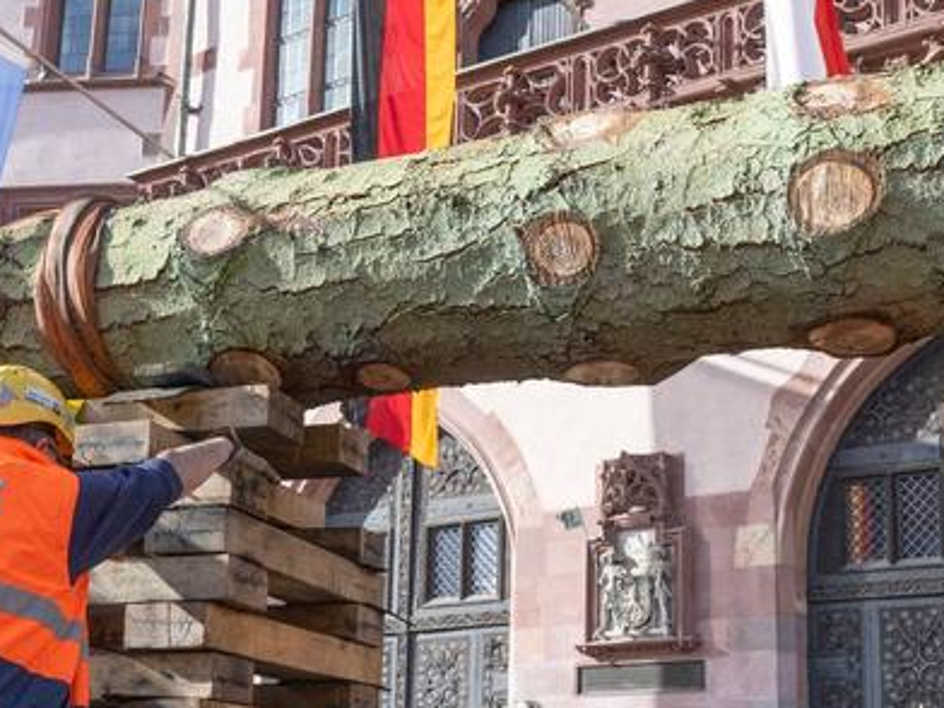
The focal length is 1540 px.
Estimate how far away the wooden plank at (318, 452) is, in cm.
449.2
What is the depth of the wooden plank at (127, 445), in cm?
398.8
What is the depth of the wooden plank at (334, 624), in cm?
468.4
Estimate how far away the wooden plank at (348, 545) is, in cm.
468.2
